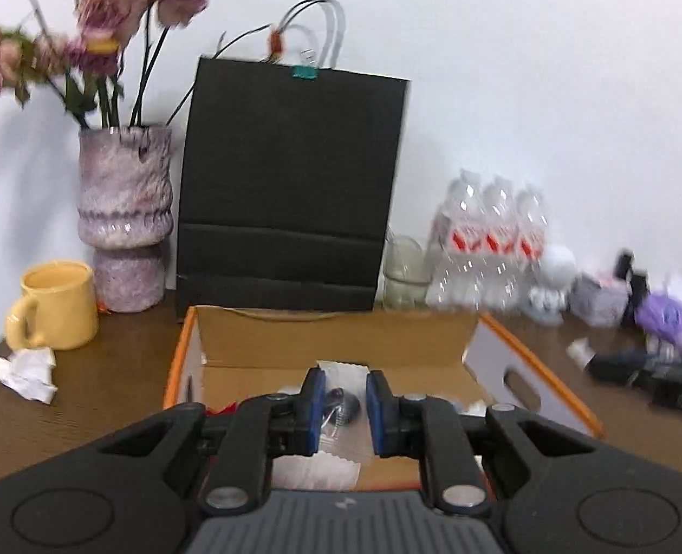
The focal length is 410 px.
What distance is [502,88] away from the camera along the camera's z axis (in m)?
0.56

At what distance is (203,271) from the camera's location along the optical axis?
481 millimetres

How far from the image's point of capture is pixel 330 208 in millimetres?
482

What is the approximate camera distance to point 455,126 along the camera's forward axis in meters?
0.58

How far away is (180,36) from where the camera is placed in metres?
0.47

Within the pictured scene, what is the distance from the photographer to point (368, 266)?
20.13 inches

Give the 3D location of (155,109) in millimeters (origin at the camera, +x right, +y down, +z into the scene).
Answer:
(-267, -240, 502)

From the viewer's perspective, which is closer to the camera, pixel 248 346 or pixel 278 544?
pixel 278 544

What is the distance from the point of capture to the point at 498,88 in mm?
564

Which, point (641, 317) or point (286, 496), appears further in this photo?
point (641, 317)

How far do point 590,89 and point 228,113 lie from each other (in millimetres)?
624

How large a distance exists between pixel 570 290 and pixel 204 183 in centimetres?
70.0

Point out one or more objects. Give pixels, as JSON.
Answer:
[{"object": "clear candy wrapper", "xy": [341, 405]}]

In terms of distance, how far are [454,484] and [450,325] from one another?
41.5 cm

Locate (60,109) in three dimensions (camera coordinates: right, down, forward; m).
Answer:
(-0.431, -0.258, 0.473)

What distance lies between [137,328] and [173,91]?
1.081 feet

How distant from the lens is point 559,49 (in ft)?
1.79
